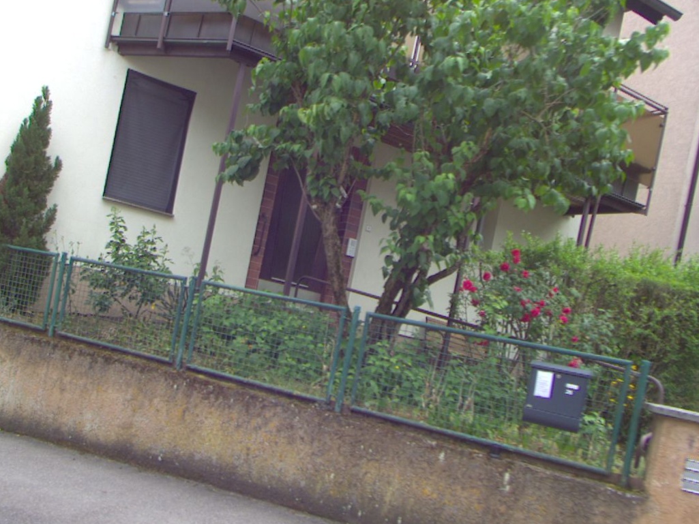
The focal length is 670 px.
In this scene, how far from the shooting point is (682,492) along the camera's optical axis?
4359 mm

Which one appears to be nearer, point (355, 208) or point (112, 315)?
point (112, 315)

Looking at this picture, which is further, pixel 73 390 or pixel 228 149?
pixel 228 149

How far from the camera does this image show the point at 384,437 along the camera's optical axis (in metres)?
4.93

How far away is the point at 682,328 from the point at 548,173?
365 cm

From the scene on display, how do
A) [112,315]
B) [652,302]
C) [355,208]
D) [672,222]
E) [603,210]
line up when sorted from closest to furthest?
[112,315] → [652,302] → [355,208] → [603,210] → [672,222]

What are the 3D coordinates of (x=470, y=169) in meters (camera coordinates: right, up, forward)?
(0.94, 0.70, 5.56)

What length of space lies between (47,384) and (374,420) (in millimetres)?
3094

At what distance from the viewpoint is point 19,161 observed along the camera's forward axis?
6.58m

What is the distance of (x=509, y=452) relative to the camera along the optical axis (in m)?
4.79

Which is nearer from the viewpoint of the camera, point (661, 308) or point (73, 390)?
point (73, 390)

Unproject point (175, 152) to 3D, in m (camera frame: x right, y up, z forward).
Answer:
(-2.15, 1.30, 8.24)

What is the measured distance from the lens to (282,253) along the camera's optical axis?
919 centimetres

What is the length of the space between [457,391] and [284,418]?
1411 millimetres

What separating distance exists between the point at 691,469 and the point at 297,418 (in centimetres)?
263

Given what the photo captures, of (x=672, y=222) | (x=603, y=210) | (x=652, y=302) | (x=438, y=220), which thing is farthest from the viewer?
(x=672, y=222)

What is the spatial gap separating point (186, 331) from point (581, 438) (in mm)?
3622

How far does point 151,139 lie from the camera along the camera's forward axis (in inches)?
318

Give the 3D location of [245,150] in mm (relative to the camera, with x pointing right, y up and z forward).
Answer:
(-1010, 1031, 6493)

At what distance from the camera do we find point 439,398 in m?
5.66

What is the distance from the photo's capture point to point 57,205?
289 inches

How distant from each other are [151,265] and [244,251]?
83.2 inches

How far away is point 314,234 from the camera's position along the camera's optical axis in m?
9.47
